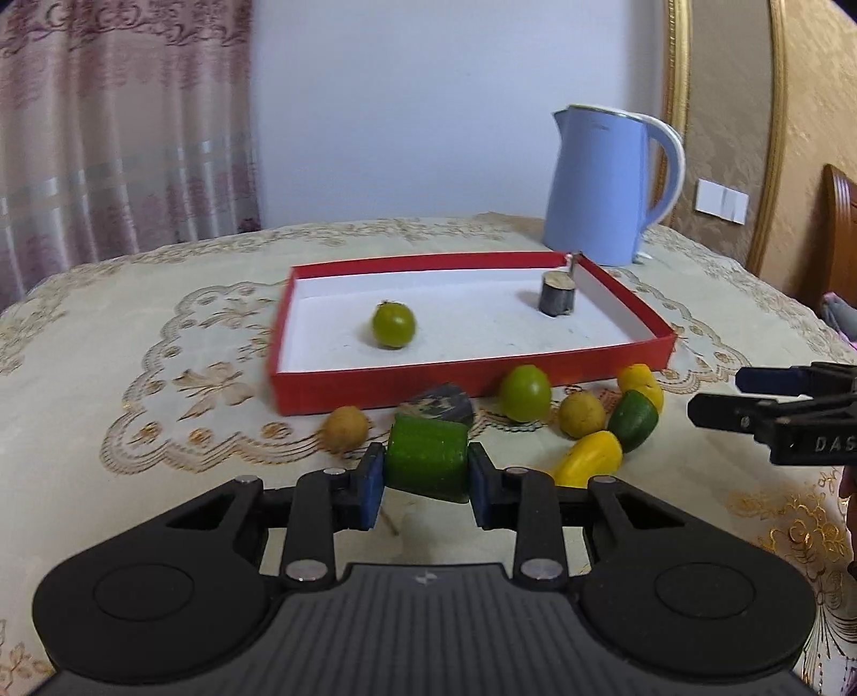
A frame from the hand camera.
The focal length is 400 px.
What's the minimum gripper opening that fits around the round green fruit seen at (x=394, y=325)?
=> 3.5 centimetres
how far away is the green cucumber-like chunk seen at (x=428, y=463) from the dark chunk seen at (x=442, y=404)
=> 8.7 centimetres
Guess how far the blue kettle seen at (x=605, y=188) is from the lens.
=> 47.9 centimetres
Please determine how far apart the round green fruit seen at (x=394, y=325) and the blue kettle seen at (x=605, y=188) are.
=> 38.7 centimetres
What is the depth value of the green cucumber-like chunk seen at (x=428, y=463)?
=> 13.3 centimetres
